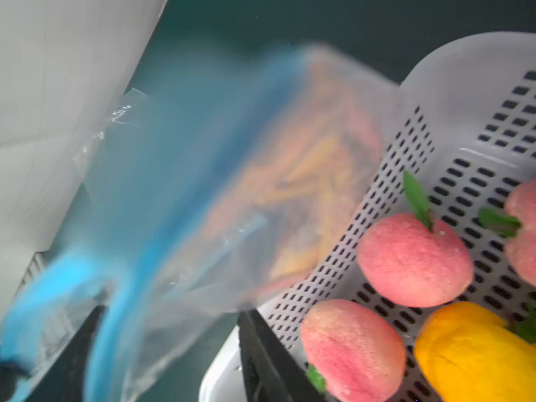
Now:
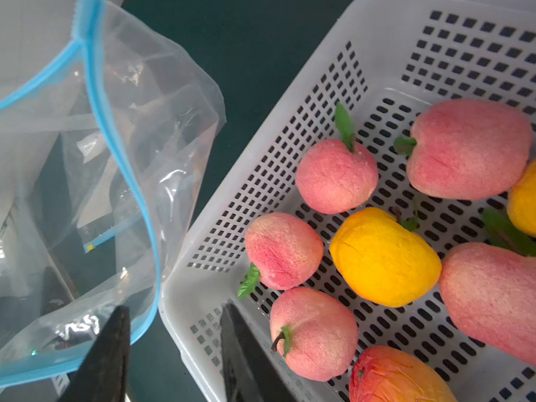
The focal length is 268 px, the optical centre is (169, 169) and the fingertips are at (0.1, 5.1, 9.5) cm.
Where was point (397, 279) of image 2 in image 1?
out of view
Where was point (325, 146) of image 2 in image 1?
[398, 226]
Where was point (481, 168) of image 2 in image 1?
out of view
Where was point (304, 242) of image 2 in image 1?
[383, 347]
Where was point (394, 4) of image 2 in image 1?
[477, 64]
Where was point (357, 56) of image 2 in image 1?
[426, 118]
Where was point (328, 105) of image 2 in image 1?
[392, 173]
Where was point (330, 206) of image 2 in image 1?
[413, 301]
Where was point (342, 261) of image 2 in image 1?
[442, 382]
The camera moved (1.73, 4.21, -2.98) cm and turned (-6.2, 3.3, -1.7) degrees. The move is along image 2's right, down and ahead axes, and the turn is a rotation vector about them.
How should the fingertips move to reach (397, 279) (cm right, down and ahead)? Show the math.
Match in image 1: out of view, so can't triangulate
Depth by eye ~ 20.2 cm
Right of the camera ~ 17.2 cm
Down from the camera ~ 7.8 cm
From the fingertips = (right, down, depth) - fingertips = (17.2, 7.8, 20.2) - (0.1, 5.1, 9.5) = (17.1, 2.7, 10.7) cm
Would closing now pinch that exact spot? no
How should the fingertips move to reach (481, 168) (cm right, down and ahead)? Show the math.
Match in image 1: out of view, so can't triangulate
Depth by eye ~ 18.9 cm
Right of the camera = (x - centre x) * depth / focal length = (481 - 169) * 18.9 / 268 = 22.0 cm
Down from the camera = (y - centre y) * depth / focal length = (168 - 169) * 18.9 / 268 = -0.1 cm
From the fingertips = (right, down, depth) - fingertips = (22.0, -0.1, 18.9) - (0.1, 5.1, 9.5) = (21.9, -5.2, 9.4) cm
Would closing now pinch that exact spot? no
